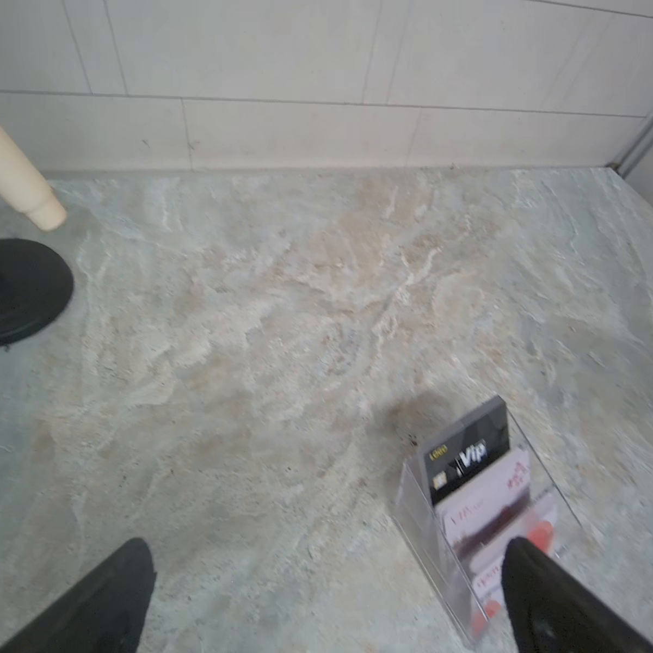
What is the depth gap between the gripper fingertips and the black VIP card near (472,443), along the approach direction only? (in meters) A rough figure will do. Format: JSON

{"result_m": 0.14}

